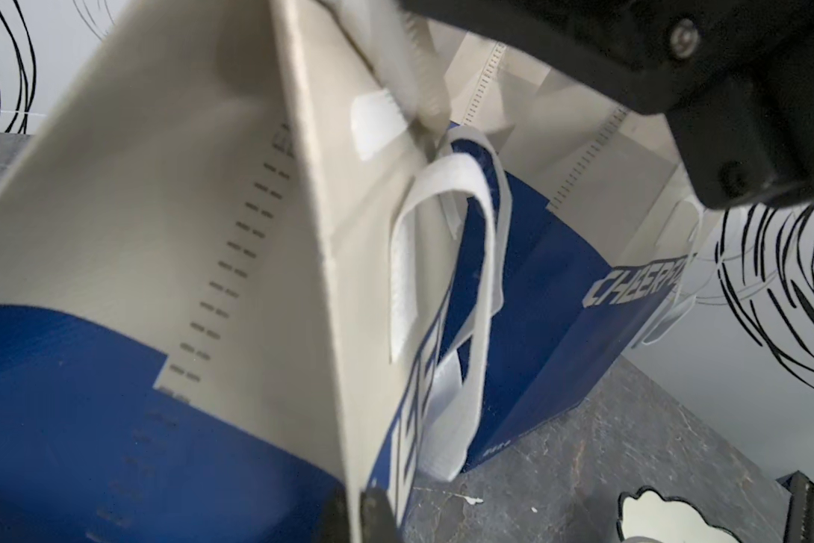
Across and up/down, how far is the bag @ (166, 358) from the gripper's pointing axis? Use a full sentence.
In the tool frame, pointing the fingers straight at the bag @ (166, 358) calls for a shift of 3.7 cm to the left and 2.2 cm up.
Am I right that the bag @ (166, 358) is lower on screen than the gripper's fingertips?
No.
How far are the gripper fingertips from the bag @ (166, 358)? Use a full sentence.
From the fingertips, the distance to the bag @ (166, 358) comes to 4.5 cm.
